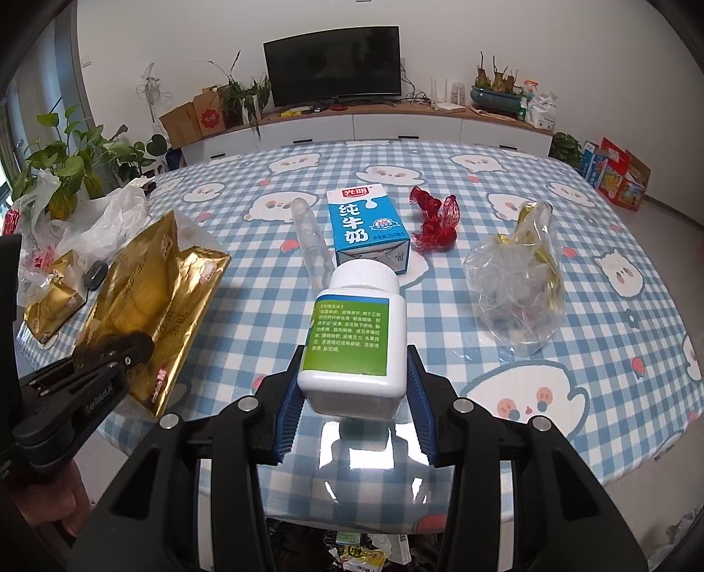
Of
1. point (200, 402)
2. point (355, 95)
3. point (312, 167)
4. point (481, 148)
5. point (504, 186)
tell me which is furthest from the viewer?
point (355, 95)

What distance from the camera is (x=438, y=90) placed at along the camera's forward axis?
120.0cm

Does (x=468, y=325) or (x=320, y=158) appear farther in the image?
(x=320, y=158)

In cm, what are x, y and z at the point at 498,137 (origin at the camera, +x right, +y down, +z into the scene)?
(75.5, -80.8, 116.4)

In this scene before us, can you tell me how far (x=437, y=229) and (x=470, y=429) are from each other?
236mm

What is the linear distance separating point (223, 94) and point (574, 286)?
1.687 m

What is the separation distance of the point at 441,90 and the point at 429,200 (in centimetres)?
141.9

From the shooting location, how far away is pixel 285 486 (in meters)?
0.139

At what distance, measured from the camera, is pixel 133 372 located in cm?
13.9

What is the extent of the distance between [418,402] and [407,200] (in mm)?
304

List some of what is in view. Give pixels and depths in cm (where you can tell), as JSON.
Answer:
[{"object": "blue checked tablecloth", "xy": [528, 185], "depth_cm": 37.5}, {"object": "clear plastic tube", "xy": [310, 242]}, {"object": "green label", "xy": [354, 335], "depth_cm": 9.9}, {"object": "blue milk carton", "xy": [368, 229], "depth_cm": 23.6}]

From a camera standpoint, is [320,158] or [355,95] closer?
[320,158]

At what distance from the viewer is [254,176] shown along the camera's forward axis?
439mm

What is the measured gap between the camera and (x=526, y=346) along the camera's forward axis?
19.4 centimetres

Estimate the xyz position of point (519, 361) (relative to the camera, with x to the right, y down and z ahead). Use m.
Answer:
(0.130, 0.061, 0.186)

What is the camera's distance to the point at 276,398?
0.256 ft

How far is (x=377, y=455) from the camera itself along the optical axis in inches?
6.02

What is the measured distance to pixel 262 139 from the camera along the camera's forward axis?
1301 mm
